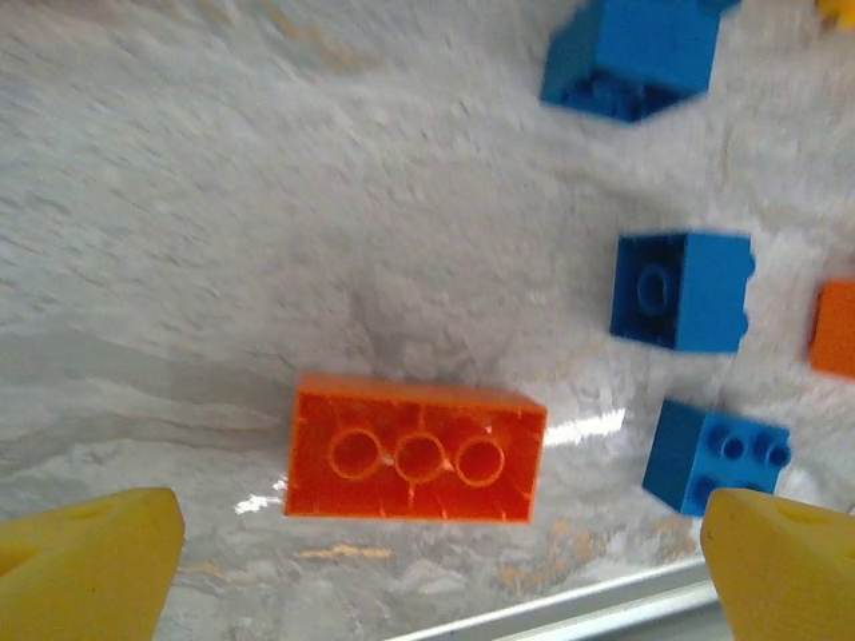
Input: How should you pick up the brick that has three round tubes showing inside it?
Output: Close the fingers gently on two opposite outer walls and lift it straight up.
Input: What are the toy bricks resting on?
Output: They are resting on a grey surface with a marble-like pattern.
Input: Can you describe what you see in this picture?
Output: Blue and orange plastic toy bricks are scattered on a grey, marble-patterned surface, with yellow gripper fingertips showing at the lower corners.
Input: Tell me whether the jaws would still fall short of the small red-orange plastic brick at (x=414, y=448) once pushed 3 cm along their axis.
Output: yes
